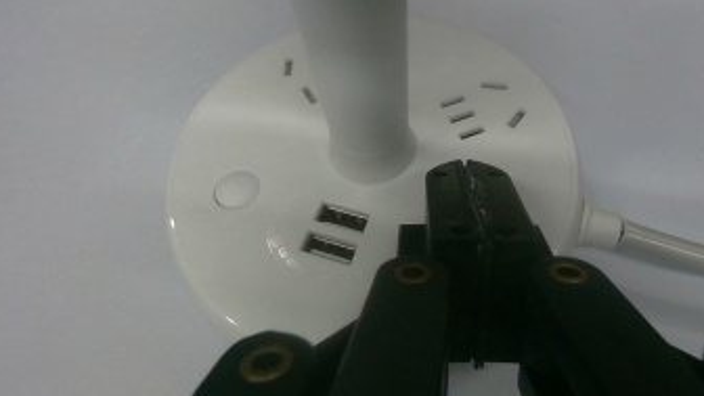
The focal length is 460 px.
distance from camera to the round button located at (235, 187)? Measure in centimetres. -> 12.4cm
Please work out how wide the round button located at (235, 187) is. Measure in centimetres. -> 1.2cm
